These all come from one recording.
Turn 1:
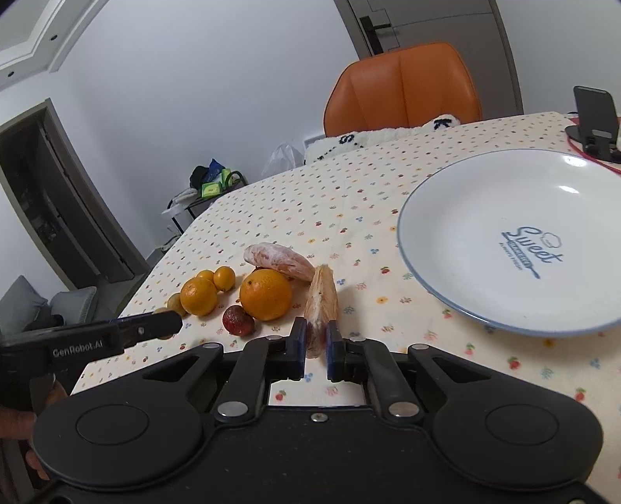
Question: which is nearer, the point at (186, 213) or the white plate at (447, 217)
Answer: white plate at (447, 217)

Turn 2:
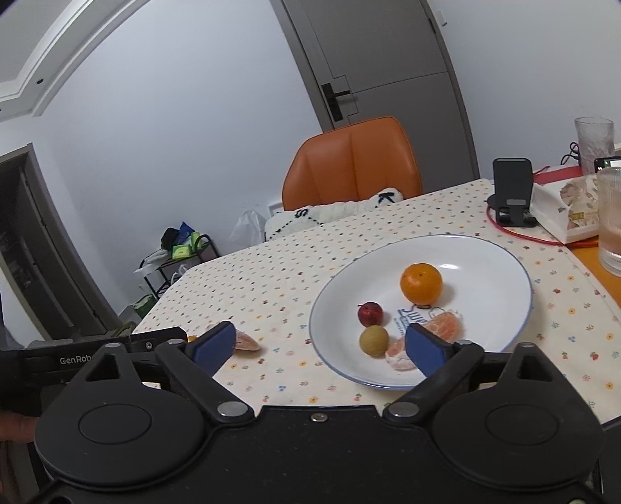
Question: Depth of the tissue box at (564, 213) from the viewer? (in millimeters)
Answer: 232

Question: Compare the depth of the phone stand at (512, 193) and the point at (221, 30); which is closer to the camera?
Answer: phone stand at (512, 193)

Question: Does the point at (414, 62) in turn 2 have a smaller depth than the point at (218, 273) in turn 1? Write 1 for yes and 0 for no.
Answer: 0

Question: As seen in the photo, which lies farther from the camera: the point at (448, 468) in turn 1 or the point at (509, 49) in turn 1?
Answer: point at (509, 49) in turn 1

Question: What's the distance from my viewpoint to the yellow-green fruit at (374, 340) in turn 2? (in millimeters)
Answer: 234

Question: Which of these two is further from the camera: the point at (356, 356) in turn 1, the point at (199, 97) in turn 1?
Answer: point at (199, 97) in turn 1

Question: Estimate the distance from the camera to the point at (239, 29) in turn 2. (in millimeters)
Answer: 1378

